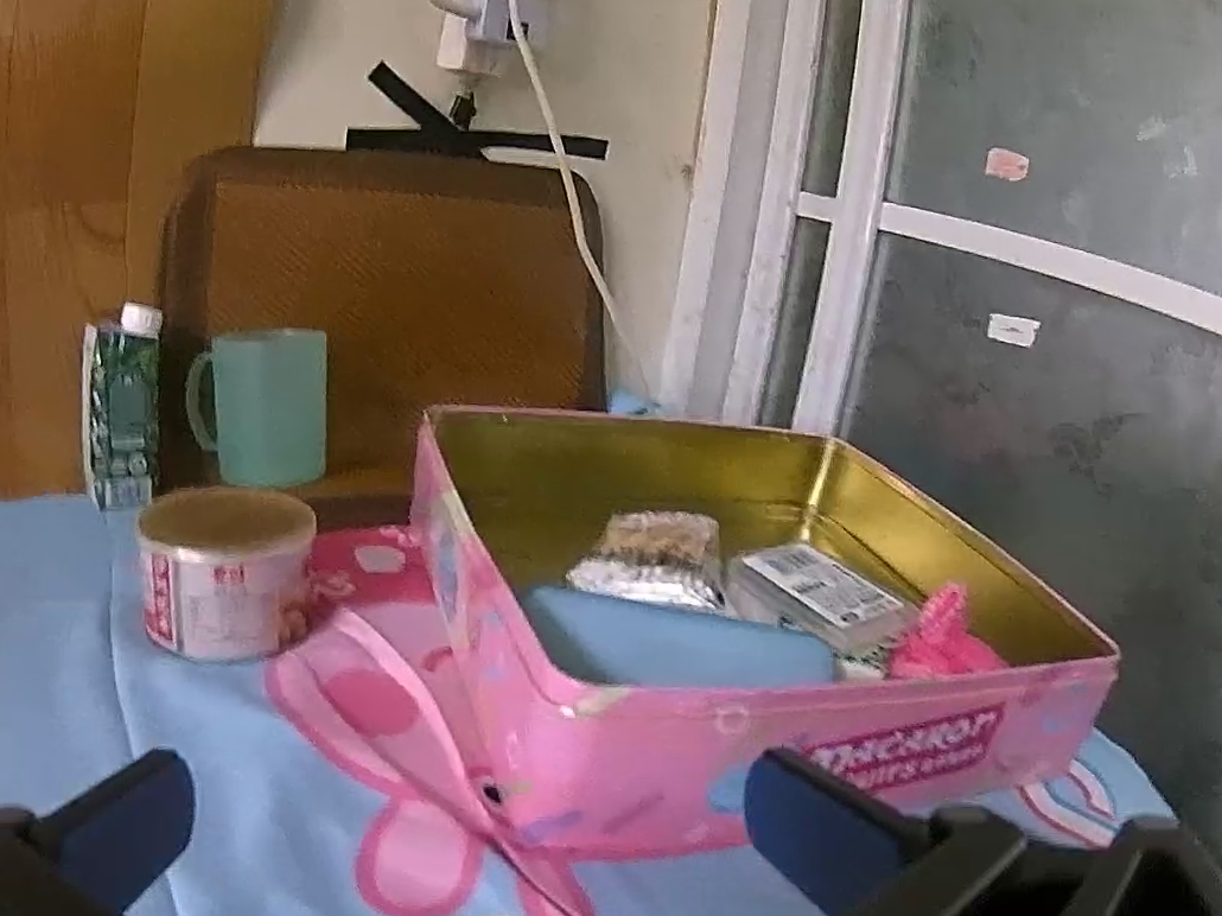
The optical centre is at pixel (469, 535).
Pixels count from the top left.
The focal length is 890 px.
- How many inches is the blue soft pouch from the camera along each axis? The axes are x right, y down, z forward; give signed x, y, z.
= (2.9, 1.4, 13.0)
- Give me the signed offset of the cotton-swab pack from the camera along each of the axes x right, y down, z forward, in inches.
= (3.3, 0.1, 16.2)
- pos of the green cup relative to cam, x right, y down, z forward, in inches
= (-5.3, -3.6, 21.9)
